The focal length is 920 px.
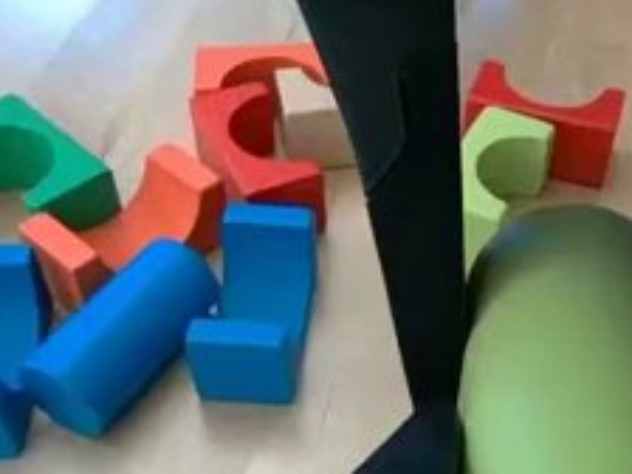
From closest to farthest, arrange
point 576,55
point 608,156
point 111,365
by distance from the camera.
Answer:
point 111,365 → point 608,156 → point 576,55

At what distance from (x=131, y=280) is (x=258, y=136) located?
0.095 meters

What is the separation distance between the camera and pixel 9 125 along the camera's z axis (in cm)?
34.7

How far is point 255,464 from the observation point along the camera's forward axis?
0.911 ft

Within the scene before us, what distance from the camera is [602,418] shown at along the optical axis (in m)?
0.079

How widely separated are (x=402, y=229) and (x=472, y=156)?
0.232 metres

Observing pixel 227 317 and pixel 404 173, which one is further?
pixel 227 317

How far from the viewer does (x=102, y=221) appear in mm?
338

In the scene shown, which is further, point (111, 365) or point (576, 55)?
point (576, 55)

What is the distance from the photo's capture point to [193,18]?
453 millimetres

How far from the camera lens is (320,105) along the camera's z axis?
354 millimetres

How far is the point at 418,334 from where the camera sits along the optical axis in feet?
0.360

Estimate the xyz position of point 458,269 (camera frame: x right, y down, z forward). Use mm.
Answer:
(17, 4, 106)

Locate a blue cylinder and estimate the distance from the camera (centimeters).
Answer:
(111, 323), 28.5 centimeters

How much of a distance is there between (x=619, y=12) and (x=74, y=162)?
28.2cm

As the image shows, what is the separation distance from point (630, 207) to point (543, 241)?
0.840ft

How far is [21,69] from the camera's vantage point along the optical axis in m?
0.426

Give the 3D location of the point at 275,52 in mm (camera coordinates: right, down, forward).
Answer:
(-14, -74, 382)
